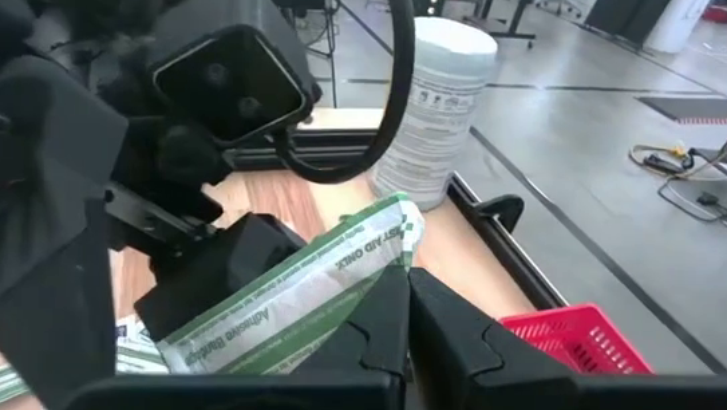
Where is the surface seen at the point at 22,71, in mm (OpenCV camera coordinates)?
(-88, -34, 112)

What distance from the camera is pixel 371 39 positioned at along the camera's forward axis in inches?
151.13

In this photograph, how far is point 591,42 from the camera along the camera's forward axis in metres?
4.914

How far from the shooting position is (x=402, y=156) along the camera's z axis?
52.4 centimetres

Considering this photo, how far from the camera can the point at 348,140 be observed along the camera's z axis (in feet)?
2.114

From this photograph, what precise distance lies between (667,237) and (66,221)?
2.629 m

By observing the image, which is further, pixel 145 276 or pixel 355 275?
pixel 145 276

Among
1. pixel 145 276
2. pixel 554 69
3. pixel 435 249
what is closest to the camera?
pixel 145 276

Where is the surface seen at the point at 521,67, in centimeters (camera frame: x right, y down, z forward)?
(140.2, -121.6, 385.0)

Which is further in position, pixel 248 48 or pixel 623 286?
pixel 623 286

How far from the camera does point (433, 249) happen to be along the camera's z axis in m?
0.513

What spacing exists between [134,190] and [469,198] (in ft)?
1.566

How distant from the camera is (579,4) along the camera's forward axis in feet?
17.395

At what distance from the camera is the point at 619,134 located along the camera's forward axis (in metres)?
3.104

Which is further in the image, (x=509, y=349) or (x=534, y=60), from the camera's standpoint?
(x=534, y=60)

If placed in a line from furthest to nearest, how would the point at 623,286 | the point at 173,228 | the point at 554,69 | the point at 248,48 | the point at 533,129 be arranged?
the point at 554,69 > the point at 533,129 > the point at 623,286 > the point at 173,228 > the point at 248,48

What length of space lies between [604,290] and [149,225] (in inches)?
77.96

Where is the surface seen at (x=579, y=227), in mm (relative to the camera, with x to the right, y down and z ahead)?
(1055, 109, 2117)

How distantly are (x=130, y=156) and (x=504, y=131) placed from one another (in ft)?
9.444

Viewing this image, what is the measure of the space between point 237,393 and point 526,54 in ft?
15.358

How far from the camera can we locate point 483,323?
0.074 m

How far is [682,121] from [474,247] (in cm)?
386.0

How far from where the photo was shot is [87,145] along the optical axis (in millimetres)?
126
